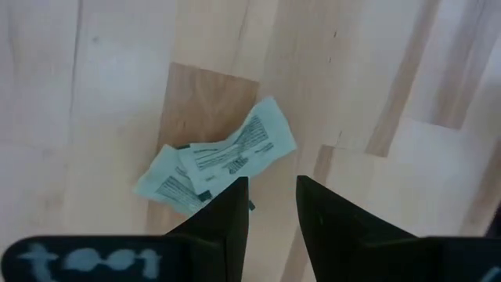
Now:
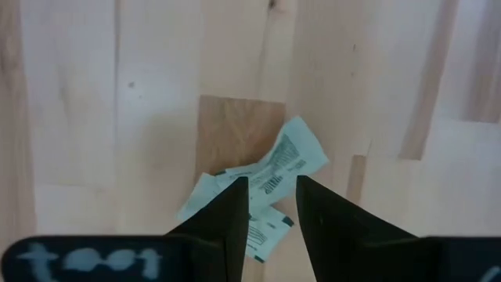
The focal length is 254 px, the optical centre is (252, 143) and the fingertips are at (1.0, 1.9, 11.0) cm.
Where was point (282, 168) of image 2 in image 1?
[249, 150]
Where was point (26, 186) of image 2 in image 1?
out of view
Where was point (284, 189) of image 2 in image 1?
[249, 172]
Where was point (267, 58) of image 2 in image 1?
[246, 33]
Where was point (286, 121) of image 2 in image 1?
[257, 101]
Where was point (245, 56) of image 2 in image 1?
[223, 28]
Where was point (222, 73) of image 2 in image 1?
[197, 42]
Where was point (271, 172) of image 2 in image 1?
[237, 152]
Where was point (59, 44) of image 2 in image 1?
out of view
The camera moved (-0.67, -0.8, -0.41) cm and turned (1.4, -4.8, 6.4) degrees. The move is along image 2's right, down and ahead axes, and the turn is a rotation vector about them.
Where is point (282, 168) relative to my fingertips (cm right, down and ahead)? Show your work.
Match in image 1: (249, 150)
Lens distortion: small
Without the rotation = (249, 150) rotated by (-1.4, 4.8, -6.4) degrees = (271, 155)
Disparity in y = 155 - 168 = -13 px
Pixels from centre = 155 - 143 = 12 px
Depth = (focal length * move down - pixels from centre * move ahead) / disparity = (254 * (-0.8) - 12 * (-0.41)) / (-13) = (-203.2 - (-4.92)) / (-13) = -198.28 / (-13) = 15.3 cm
Right of the camera = (x - centre x) * depth / focal length = (282 - 252) * 15.3 / 254 = 1.8 cm
Down from the camera = (y - centre y) * depth / focal length = (168 - 143) * 15.3 / 254 = 1.5 cm
From the fingertips = (right, down, depth) - fingertips = (1.8, 1.5, 15.3) - (1.0, 1.9, 11.0) = (0.8, -0.4, 4.3) cm
Between the fingers? no
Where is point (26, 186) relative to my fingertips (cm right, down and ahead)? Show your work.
Match in image 1: out of view, so can't triangulate
Depth by eye ~ 13.8 cm
Right of the camera = (x - centre x) * depth / focal length = (26 - 252) * 13.8 / 254 = -12.3 cm
Down from the camera = (y - centre y) * depth / focal length = (186 - 143) * 13.8 / 254 = 2.3 cm
From the fingertips = (right, down, depth) - fingertips = (-12.3, 2.3, 13.8) - (1.0, 1.9, 11.0) = (-13.3, 0.4, 2.8) cm
Between the fingers? no
